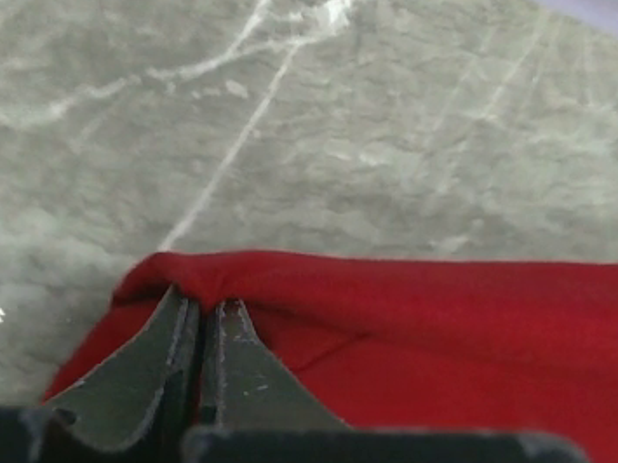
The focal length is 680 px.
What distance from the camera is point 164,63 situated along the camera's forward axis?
243 mm

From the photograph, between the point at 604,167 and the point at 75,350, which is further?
the point at 604,167

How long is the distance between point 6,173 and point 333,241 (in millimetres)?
120

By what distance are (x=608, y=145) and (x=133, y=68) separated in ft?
0.705

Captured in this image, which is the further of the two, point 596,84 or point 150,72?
point 596,84

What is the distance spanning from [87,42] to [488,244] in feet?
0.577

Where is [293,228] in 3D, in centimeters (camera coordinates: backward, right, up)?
(-25.4, -0.6, 0.1)

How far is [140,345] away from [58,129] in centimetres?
14.7

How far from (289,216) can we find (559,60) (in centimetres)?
15.4

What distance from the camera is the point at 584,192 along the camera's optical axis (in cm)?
31.1

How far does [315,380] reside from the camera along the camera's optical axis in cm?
22.5

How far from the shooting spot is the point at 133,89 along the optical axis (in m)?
0.237

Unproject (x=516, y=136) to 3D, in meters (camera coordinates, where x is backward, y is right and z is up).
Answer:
(-0.301, 0.088, 0.041)

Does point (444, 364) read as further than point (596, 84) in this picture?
No

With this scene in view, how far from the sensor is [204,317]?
0.120m

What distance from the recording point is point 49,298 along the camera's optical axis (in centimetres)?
21.6

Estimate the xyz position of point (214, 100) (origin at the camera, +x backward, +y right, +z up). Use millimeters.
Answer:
(-249, -35, 49)

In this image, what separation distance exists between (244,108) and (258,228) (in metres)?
0.045

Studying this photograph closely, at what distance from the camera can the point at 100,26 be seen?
23.6 cm

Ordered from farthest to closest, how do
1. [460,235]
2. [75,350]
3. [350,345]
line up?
[460,235] > [350,345] > [75,350]

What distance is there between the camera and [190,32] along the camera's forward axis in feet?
0.817

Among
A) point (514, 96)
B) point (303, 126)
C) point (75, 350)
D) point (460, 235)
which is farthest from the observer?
point (514, 96)

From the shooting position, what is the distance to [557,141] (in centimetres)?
31.0
